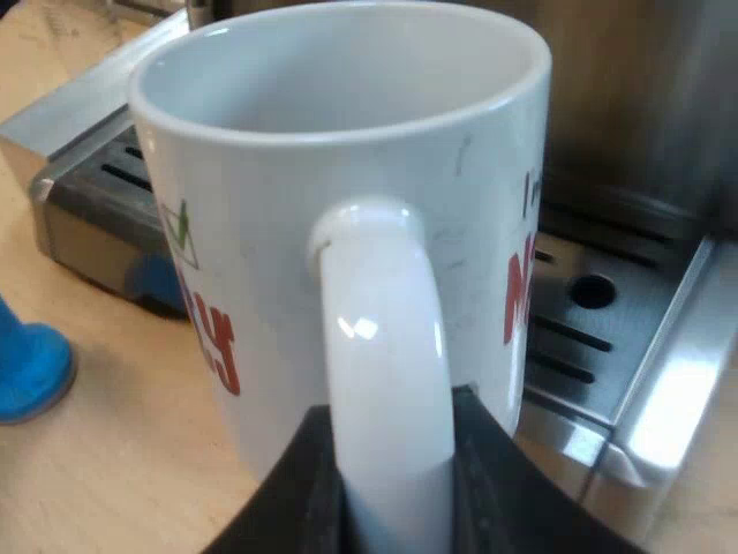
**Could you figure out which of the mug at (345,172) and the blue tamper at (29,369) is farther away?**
blue tamper

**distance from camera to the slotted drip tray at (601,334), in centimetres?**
26.1

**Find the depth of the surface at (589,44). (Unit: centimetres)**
27.1

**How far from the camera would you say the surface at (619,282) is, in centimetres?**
27.7

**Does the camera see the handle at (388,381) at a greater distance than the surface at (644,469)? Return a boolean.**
false

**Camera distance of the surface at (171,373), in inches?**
13.1

